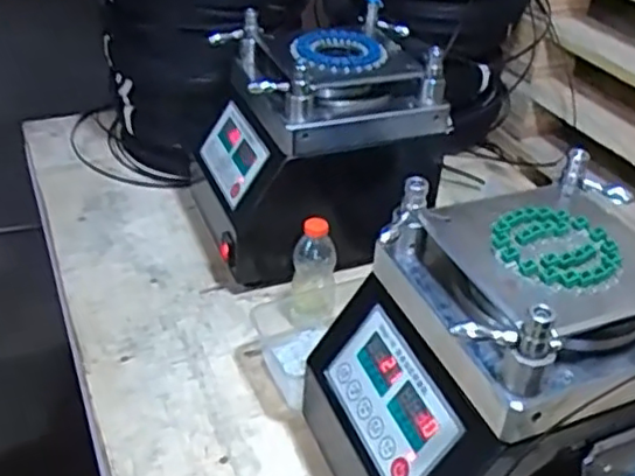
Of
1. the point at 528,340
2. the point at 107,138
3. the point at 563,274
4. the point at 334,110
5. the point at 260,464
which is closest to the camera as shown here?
the point at 528,340

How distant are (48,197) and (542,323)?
877 mm

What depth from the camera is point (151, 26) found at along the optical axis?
1087mm

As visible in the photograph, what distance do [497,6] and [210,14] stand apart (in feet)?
1.536

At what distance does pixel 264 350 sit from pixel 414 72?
0.382 m

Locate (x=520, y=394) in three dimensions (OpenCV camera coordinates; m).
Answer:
(0.142, 0.110, 0.512)

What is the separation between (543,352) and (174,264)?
2.033 feet

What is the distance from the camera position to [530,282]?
1.831ft

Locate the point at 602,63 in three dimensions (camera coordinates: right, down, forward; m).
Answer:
(0.466, -0.285, 1.176)

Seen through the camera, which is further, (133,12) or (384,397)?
(133,12)

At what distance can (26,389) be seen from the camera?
5.960 ft

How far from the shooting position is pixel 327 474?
0.785 m

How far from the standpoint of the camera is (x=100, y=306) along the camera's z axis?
0.930 m

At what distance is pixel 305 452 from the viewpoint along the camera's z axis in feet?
2.606

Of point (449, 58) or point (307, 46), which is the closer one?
point (307, 46)

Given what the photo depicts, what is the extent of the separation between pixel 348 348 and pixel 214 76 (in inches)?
20.77

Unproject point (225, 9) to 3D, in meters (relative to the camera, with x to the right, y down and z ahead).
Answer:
(-0.129, -0.324, 1.045)

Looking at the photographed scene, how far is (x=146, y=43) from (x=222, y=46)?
6.86 inches

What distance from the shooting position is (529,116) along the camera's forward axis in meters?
1.399

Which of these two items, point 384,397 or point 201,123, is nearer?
point 384,397

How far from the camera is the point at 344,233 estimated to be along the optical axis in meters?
1.040

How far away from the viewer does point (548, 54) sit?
4.325 feet

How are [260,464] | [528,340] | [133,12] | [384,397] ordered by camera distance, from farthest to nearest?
[133,12] → [260,464] → [384,397] → [528,340]
